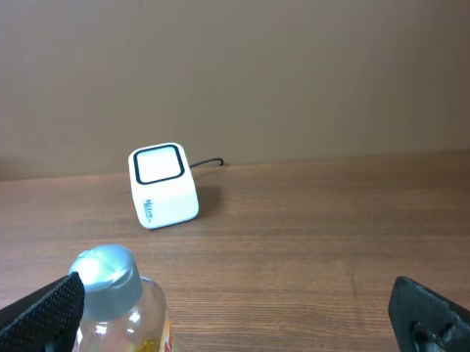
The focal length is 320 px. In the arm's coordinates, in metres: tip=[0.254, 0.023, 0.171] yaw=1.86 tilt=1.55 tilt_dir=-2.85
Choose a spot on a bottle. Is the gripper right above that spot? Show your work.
Bottle: at (125, 323)
Spot straight below the gripper: below the image
Offset right in the image ≈ -0.061 m
Offset up in the image ≈ 0.038 m
Image right, in the arm's axes = (cos(yaw), sin(yaw)) = (cos(1.86), sin(1.86)) = (-0.285, 0.958)
Image up, in the arm's axes = (-sin(yaw), cos(yaw)) = (-0.958, -0.285)
Move = offset right * image right + offset up * image up = -0.061 * (-0.285, 0.958) + 0.038 * (-0.958, -0.285) = (-0.019, -0.069) m
New position = tip + move = (0.254, 0.023) + (-0.019, -0.069) = (0.235, -0.046) m
Length of the move = sqrt((-0.019)^2 + (-0.069)^2) = 0.072 m
Lined up (within 0.02 m)? 0.072 >= 0.02, so no
